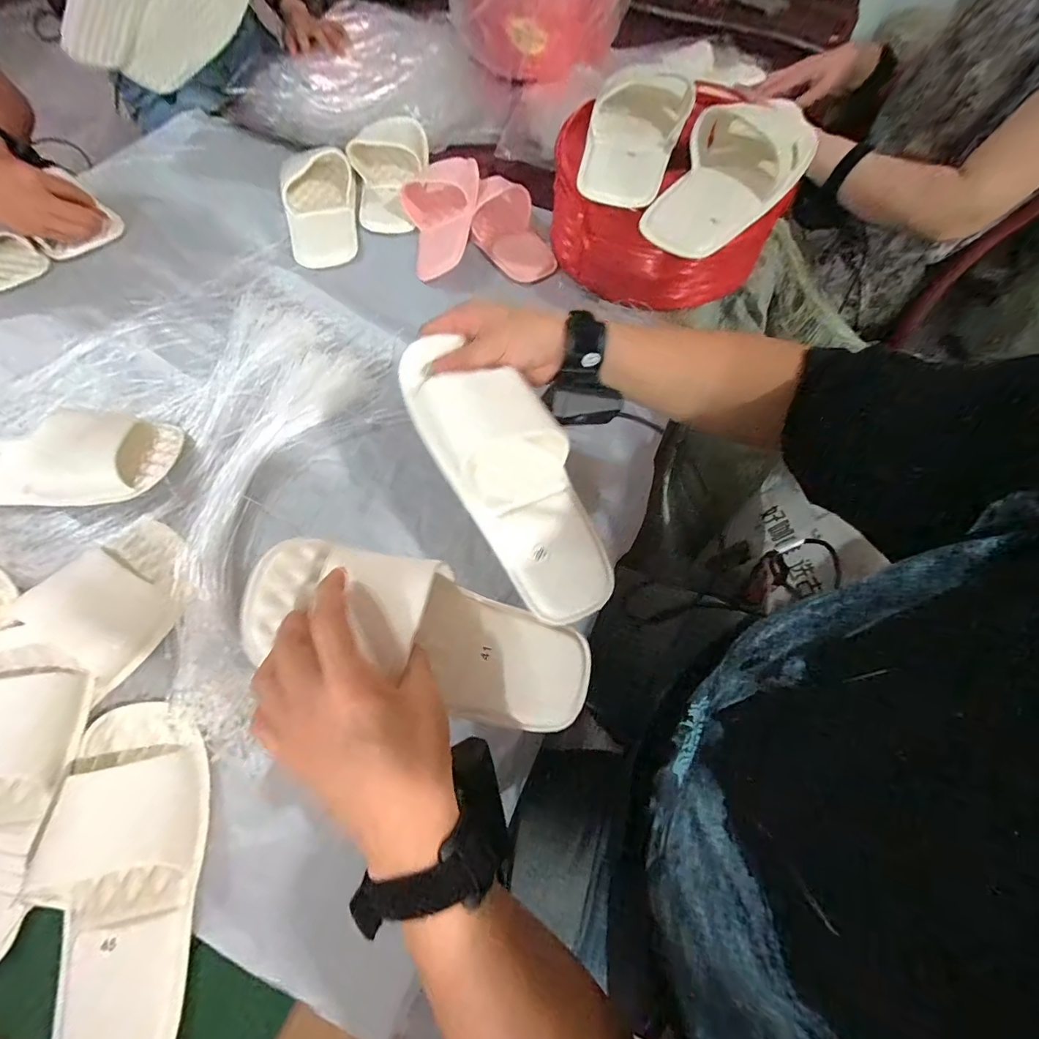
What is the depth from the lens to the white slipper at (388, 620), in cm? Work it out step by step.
Edge pixels: (244, 588), (590, 675)
True size across the view ≈ 24.8 cm
Size in pixels = √((590 - 244)² + (675 - 588)²) = 357 px
Focal length ≈ 460 px
Distance = focal length × true size / size in pixels = 460 × 24.8 / 357 = 32.0 cm
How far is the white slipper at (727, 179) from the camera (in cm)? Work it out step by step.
Edge pixels: (777, 99), (686, 259)
True size across the view ≈ 19.7 cm
Size in pixels = √((777 - 686)² + (259 - 99)²) = 184 px
Distance = focal length × true size / size in pixels = 460 × 19.7 / 184 = 49.2 cm
